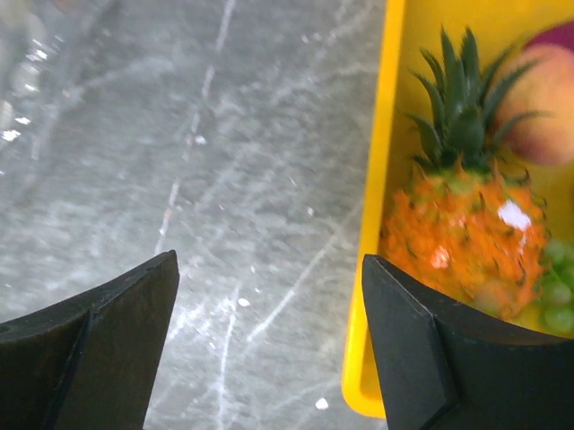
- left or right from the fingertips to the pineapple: Right.
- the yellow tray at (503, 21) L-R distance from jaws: Right 18.1 cm.
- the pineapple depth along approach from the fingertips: 5.0 cm.
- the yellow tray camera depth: 31.0 cm.
